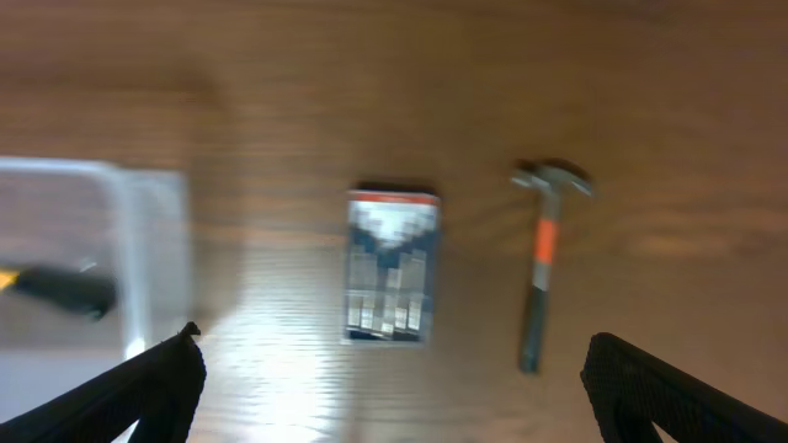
Tell me how much farther the gripper must advance to line up with the hammer at 543,176. Give it in cm.
24.2 centimeters.
What is the Euclidean distance from the gripper fingertips to the container at 94,219 in cm?
34.0 centimeters.
Must the jaws be moved left so they line up with the hammer at 543,176? Return a boolean.
False
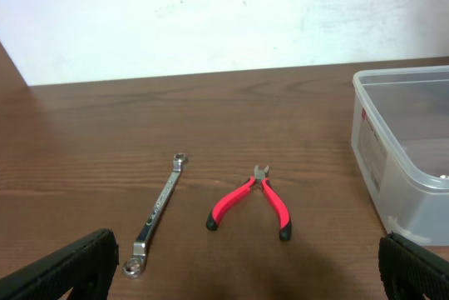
Tell me how much farther the gripper must advance to line up with the wrench at 135,265. Give it in cm.
11.0 centimeters.
What is the Euclidean distance from the gripper fingertips to the container at 432,125 in cm?
36.9 centimeters.
Must the jaws be moved left so they line up with the wrench at 135,265? Return a boolean.
True
